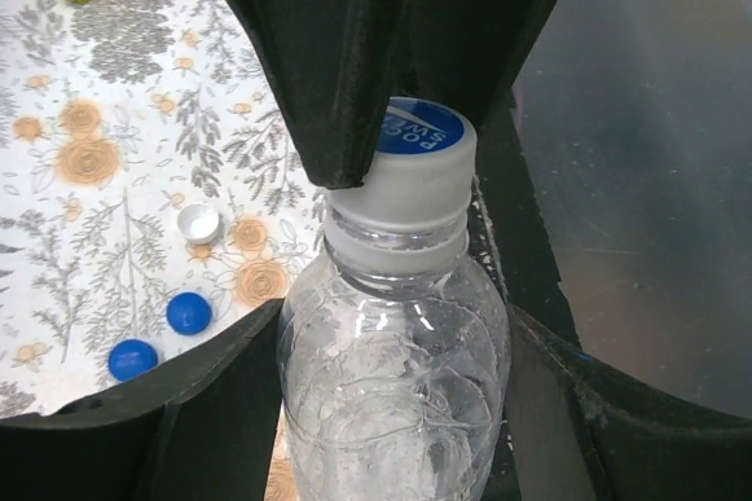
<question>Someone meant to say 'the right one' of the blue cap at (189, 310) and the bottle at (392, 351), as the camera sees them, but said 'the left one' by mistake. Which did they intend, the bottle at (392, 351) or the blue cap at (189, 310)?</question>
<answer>The bottle.</answer>
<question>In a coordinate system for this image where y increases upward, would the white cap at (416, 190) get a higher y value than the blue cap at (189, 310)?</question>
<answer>Yes.</answer>
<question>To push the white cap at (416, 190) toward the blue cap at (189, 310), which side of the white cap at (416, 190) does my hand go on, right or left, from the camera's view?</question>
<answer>Right.</answer>
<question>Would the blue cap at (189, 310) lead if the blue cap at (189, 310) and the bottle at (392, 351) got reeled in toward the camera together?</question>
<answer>No.</answer>
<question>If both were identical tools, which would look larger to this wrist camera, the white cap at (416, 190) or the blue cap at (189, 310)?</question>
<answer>The white cap.</answer>
